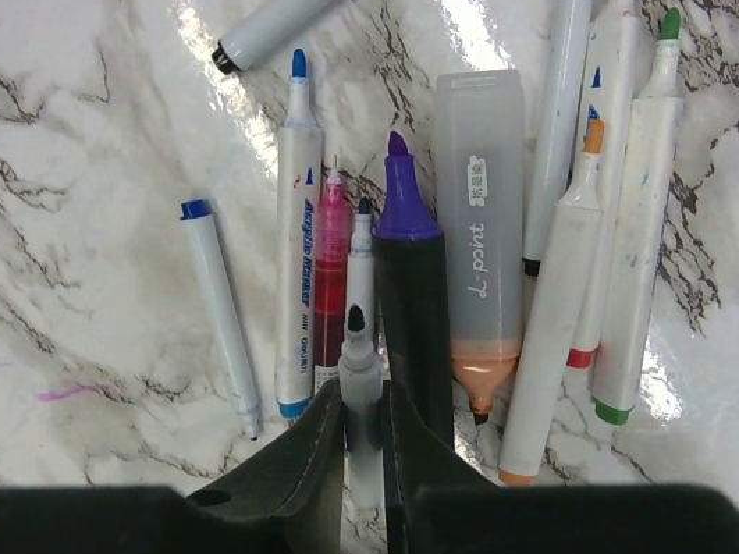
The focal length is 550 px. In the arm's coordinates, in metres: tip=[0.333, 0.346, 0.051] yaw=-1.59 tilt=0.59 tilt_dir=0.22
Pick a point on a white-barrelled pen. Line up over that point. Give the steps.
White-barrelled pen: pixel (198, 222)
Where the gripper would land: (364, 393)
Gap right in the picture ≈ -0.055 m
Gap up in the picture ≈ 0.043 m
Picture right, in the arm's axes = (cos(yaw), sin(yaw)) = (cos(-1.59), sin(-1.59)) = (-0.019, -1.000)
Picture up, in the arm's axes = (-sin(yaw), cos(yaw)) = (1.000, -0.019)
Move = gap right × picture right + gap up × picture up = -0.055 × (-0.019, -1.000) + 0.043 × (1.000, -0.019) = (0.044, 0.054) m
Target = tip + move = (0.333, 0.346) + (0.044, 0.054) = (0.377, 0.400) m
Length of the move = √(0.044² + 0.054²) = 0.070 m
Lined up to begin with (within 0.02 m)? 0.070 ≥ 0.02, so no
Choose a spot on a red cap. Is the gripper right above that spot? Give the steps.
Red cap: pixel (579, 359)
Where the gripper would land: (364, 393)
Gap right in the picture ≈ 0.059 m
Gap up in the picture ≈ 0.004 m
Picture right, in the arm's axes = (cos(yaw), sin(yaw)) = (cos(-1.59), sin(-1.59)) = (-0.019, -1.000)
Picture up, in the arm's axes = (-sin(yaw), cos(yaw)) = (1.000, -0.019)
Move = gap right × picture right + gap up × picture up = 0.059 × (-0.019, -1.000) + 0.004 × (1.000, -0.019) = (0.003, -0.059) m
Target = tip + move = (0.333, 0.346) + (0.003, -0.059) = (0.336, 0.287) m
Length of the move = √(0.003² + (-0.059)²) = 0.059 m
Lined up (within 0.02 m)? 0.059 ≥ 0.02, so no
